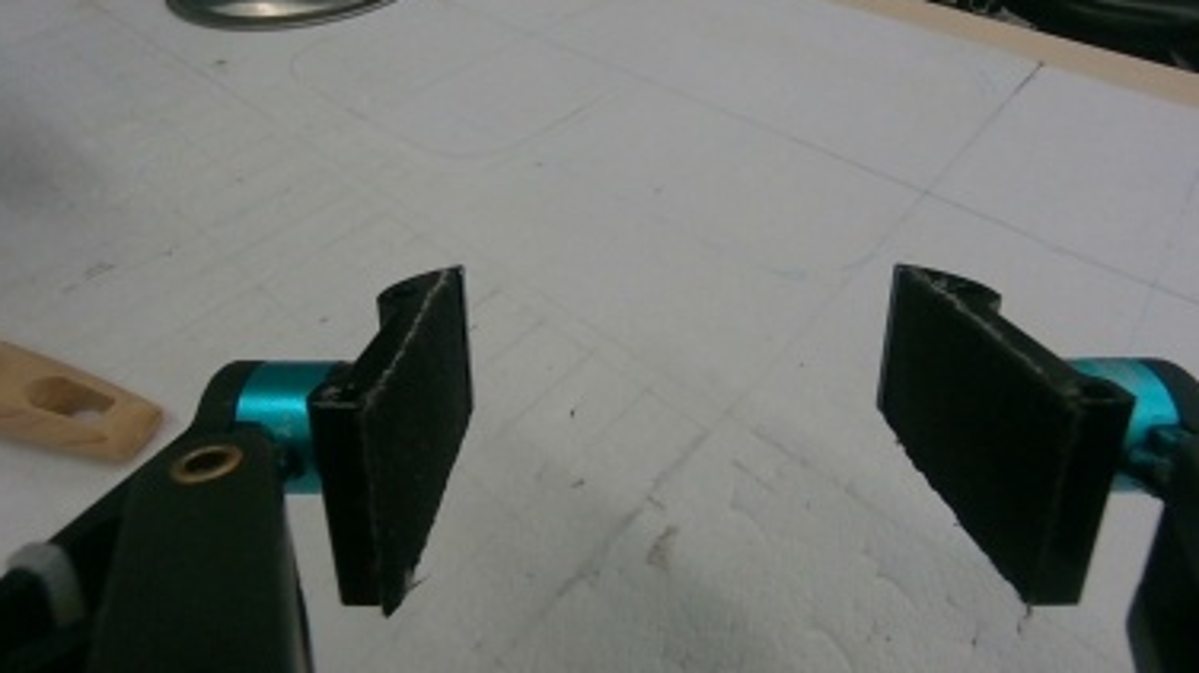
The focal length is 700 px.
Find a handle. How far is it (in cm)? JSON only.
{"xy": [1, 390], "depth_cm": 16.5}
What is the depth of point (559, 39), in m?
0.33
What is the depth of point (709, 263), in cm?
21.8
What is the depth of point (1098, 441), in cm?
6.6
